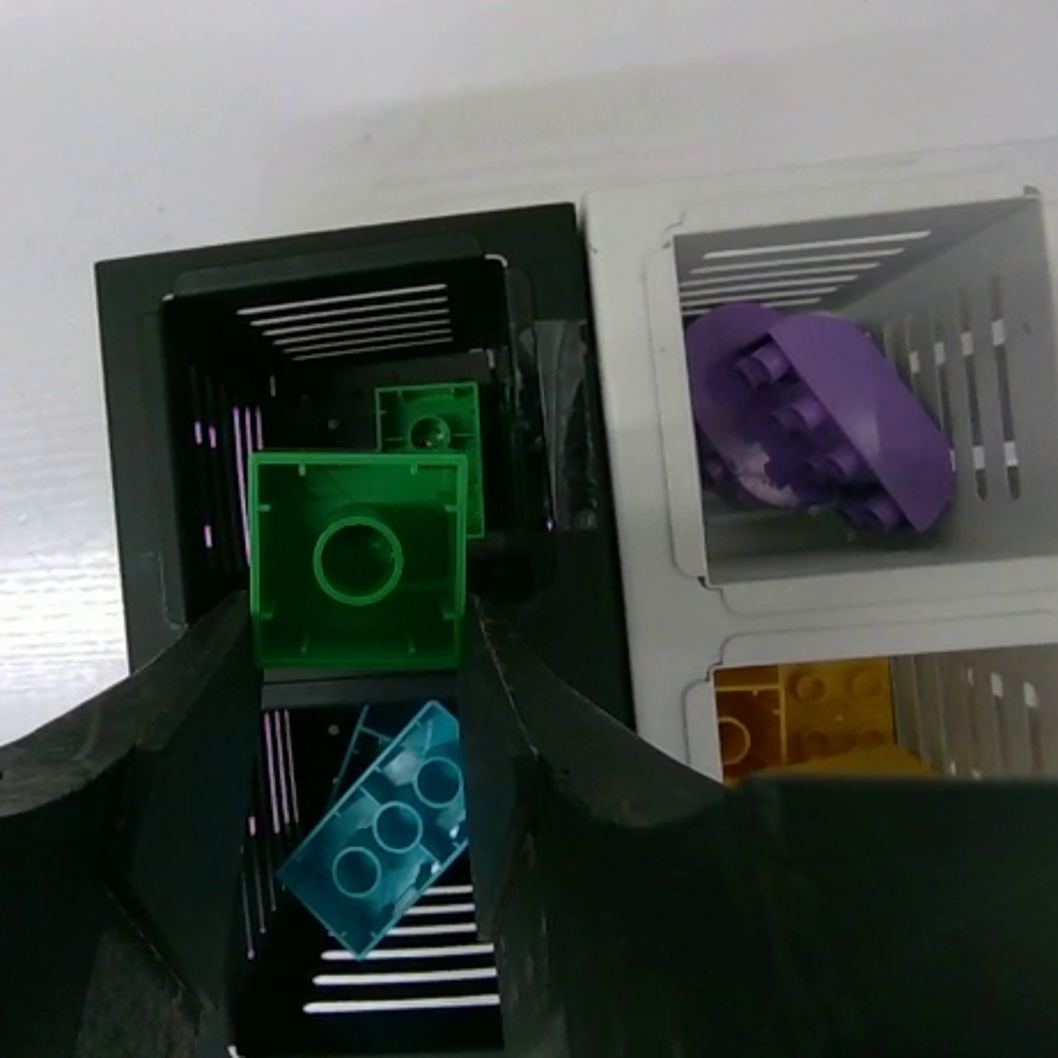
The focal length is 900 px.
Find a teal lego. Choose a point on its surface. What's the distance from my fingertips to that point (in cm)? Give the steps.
Where the fingertips would meet: at (359, 616), depth ≈ 14.9 cm
Teal lego: at (379, 857), depth ≈ 23.3 cm
Ahead = object depth - fingertip depth = 23.3 - 14.9 = 8.4 cm
Right of the fingertips ≈ 0.2 cm
Down from the fingertips ≈ 7.3 cm
Straight-line distance = √(ahead² + right² + down²) = √(8.4² + 0.2² + 7.3²) = 11.1 cm
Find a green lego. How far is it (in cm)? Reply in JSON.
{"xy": [363, 563], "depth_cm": 14.0}
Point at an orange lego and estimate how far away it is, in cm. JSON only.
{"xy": [799, 714], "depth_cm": 26.1}
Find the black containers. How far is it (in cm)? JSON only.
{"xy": [134, 416], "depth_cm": 19.8}
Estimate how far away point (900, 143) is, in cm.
30.8
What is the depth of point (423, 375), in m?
0.296
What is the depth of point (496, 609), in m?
0.192
